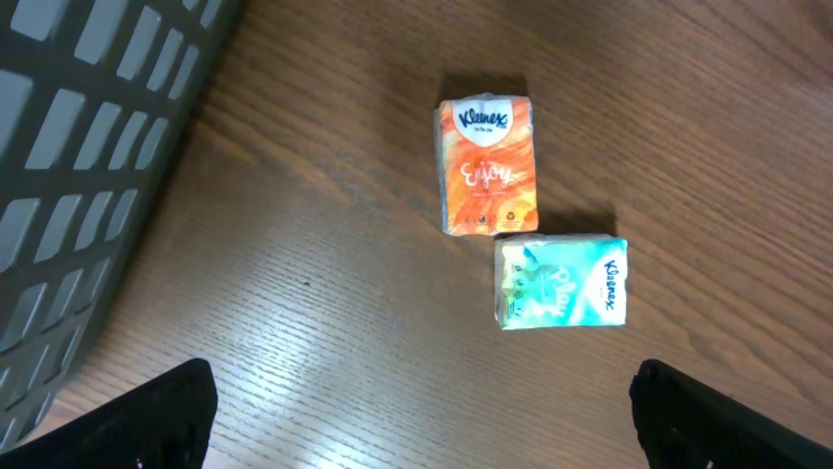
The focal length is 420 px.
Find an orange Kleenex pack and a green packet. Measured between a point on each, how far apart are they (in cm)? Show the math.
Orange Kleenex pack: pixel (484, 121), depth ~ 22.9 cm
Green packet: pixel (560, 272), depth ~ 23.6 cm
Difference in the image plane ~ 9.3 cm
Depth difference = 23.6 - 22.9 = 0.7 cm
Distance = sqrt(difference in the image plane**2 + depth difference**2) = sqrt(9.3**2 + 0.7**2) = 9.3 cm
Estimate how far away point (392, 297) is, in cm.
26.2
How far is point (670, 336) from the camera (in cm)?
28.1
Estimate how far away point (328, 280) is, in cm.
25.8
